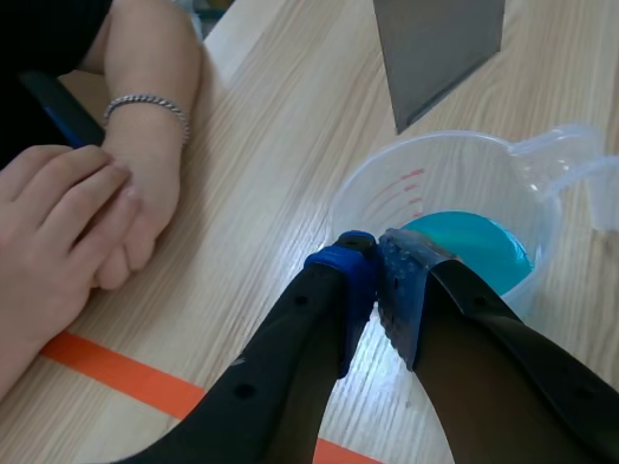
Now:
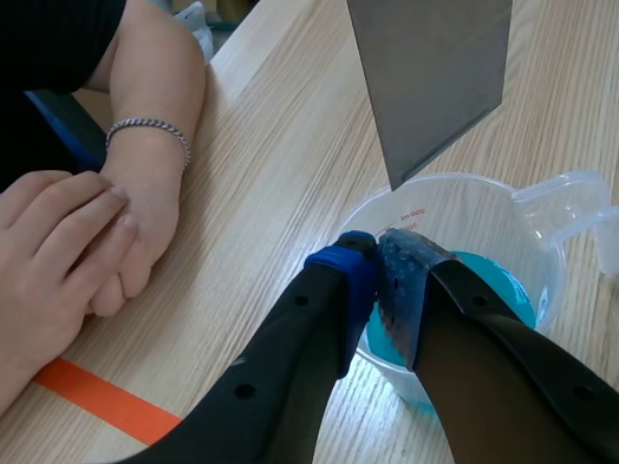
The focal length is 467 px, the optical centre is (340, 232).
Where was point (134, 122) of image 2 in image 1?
[132, 98]
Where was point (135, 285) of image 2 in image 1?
[139, 257]
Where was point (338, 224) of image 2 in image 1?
[338, 191]
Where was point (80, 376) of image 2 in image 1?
[88, 347]
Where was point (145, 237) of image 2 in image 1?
[149, 210]
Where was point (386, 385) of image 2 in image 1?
[389, 343]
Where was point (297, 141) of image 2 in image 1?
[294, 115]
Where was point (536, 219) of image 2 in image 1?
[532, 172]
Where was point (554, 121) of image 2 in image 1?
[546, 88]
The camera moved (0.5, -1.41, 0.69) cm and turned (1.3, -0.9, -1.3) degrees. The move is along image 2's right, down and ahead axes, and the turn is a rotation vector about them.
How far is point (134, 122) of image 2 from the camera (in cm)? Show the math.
In image 1: (132, 98)
Lens distortion: small
Corrected for the turn = (132, 98) rotated by (-1.3, 0.9, 1.3) degrees = (145, 106)
Parallax in y = 106 - 122 = -16 px
Pixels from centre = 106 - 232 = -126 px
Depth = (focal length * move down - pixels from centre * move ahead) / parallax = (467 * (-1.41) - (-126) * 0.69) / (-16) = (-658.47 - (-86.94)) / (-16) = -571.53 / (-16) = 35.7 cm
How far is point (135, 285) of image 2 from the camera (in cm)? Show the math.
In image 1: (139, 257)
Lens distortion: small
Corrected for the turn = (139, 257) rotated by (-1.3, 0.9, 1.3) degrees = (147, 263)
Parallax in y = 263 - 285 = -22 px
Pixels from centre = 263 - 232 = 31 px
Depth = (focal length * move down - pixels from centre * move ahead) / parallax = (467 * (-1.41) - 31 * 0.69) / (-22) = (-658.47 - 21.39) / (-22) = -679.86 / (-22) = 30.9 cm
